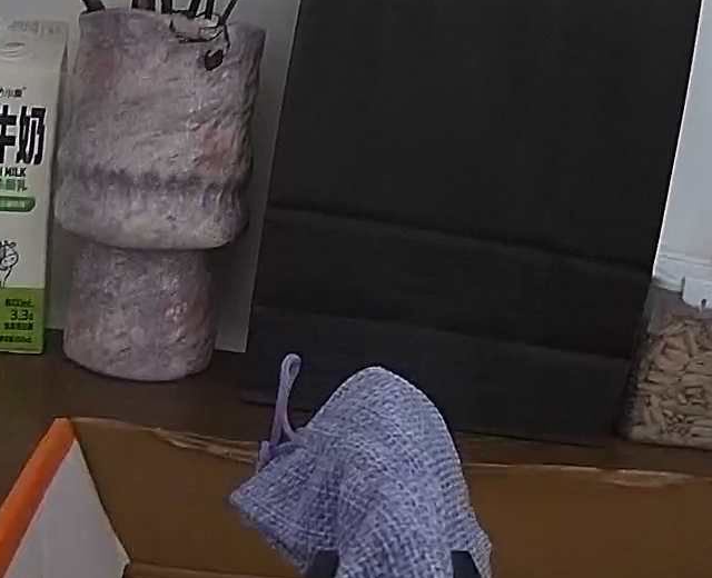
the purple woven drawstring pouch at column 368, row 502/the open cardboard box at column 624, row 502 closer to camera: purple woven drawstring pouch
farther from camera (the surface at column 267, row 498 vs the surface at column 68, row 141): surface at column 68, row 141
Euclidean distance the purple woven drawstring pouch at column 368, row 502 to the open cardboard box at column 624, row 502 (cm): 23
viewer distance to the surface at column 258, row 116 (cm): 58
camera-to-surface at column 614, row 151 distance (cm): 51
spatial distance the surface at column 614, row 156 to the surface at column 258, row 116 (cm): 25
